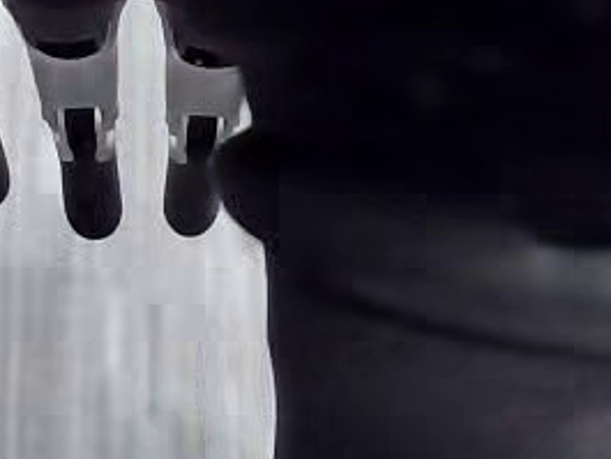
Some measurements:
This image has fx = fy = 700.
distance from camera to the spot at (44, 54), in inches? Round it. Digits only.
5
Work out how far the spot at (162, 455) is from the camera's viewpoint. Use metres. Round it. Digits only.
0.74
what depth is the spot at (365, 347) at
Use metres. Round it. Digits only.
0.08
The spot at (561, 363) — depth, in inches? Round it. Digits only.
3
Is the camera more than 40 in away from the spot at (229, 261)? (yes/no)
no
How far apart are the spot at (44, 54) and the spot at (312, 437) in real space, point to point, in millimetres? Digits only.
95
